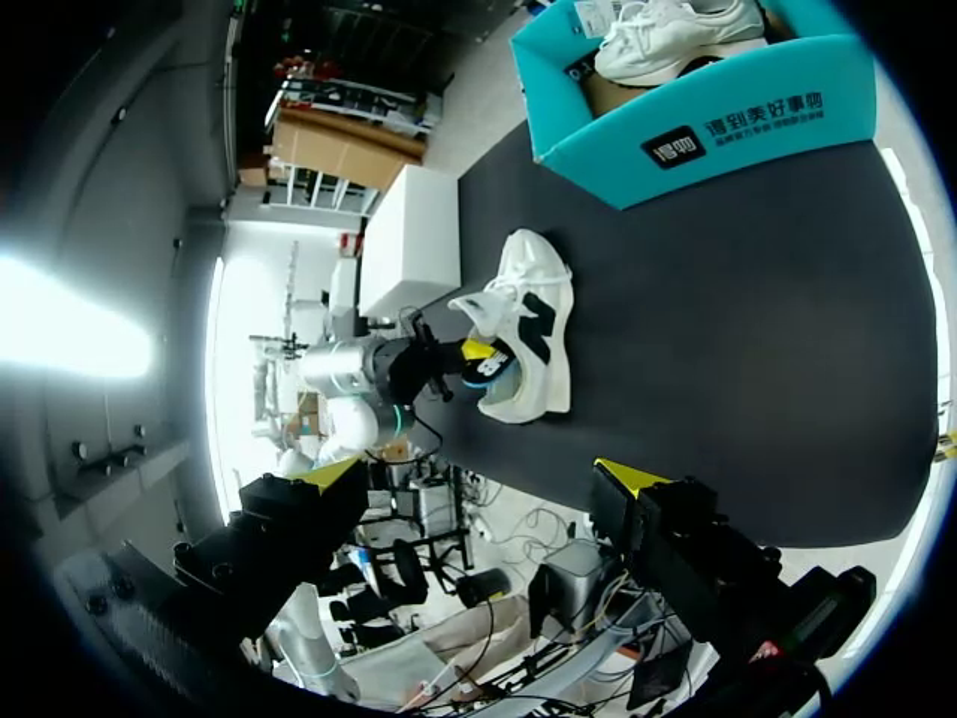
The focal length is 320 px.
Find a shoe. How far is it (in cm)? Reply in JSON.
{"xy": [524, 307], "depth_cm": 41.7}
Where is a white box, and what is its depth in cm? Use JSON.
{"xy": [410, 250], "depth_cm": 62.5}
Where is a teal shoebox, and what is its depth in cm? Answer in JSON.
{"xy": [613, 156], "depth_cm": 25.0}
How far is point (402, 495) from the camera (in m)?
1.96
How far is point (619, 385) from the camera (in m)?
0.37
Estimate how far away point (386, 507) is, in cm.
212.8
